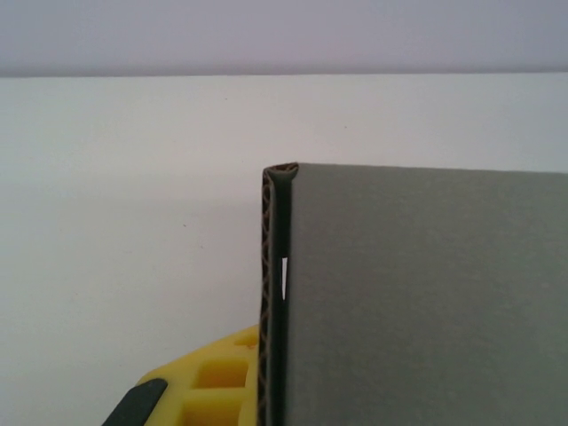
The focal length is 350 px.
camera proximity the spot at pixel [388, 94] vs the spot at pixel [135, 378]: the spot at pixel [135, 378]
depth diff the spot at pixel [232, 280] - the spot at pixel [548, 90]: -0.206 m
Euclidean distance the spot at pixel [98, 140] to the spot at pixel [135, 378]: 0.223 m
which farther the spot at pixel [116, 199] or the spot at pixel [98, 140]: the spot at pixel [98, 140]
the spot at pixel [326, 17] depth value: 0.380 m
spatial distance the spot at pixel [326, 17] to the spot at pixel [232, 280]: 0.309 m
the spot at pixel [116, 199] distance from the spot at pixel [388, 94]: 0.317 m
